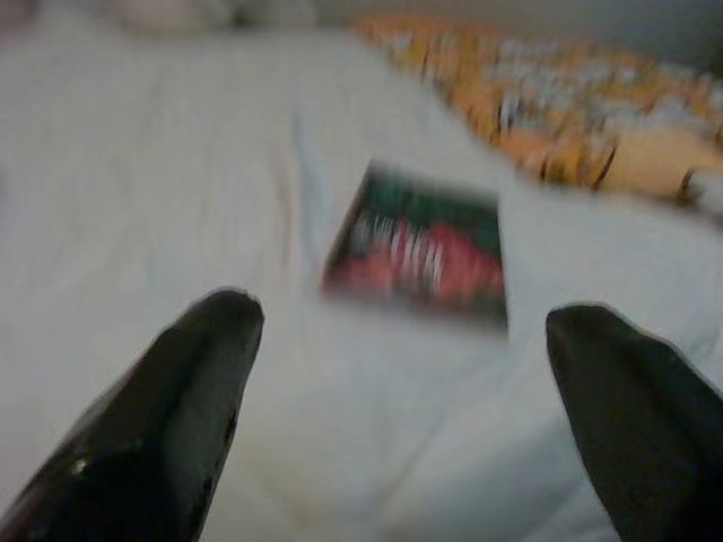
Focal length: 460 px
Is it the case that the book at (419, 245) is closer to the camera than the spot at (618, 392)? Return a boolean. False
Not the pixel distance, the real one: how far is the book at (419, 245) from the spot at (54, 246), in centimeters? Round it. 28 centimeters.
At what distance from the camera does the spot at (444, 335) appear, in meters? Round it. 0.32 meters.
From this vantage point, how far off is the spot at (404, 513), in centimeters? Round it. 26 centimeters.
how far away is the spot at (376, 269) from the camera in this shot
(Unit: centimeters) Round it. 35 centimeters.
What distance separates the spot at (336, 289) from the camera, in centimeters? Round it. 34 centimeters.
